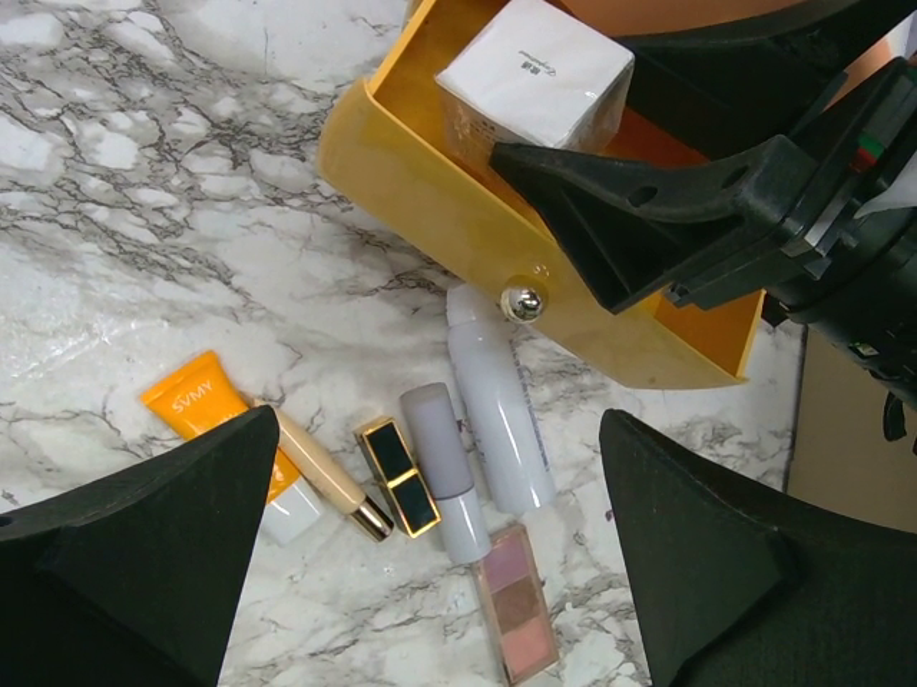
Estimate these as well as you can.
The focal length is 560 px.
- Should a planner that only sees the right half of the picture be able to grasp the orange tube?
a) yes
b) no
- b) no
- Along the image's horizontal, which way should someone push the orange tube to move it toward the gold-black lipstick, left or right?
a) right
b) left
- a) right
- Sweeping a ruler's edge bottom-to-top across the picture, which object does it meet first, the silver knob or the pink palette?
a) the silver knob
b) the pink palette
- b) the pink palette
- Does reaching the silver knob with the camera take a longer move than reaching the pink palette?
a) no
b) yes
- a) no
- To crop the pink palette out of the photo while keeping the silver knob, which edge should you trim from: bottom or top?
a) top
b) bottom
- b) bottom
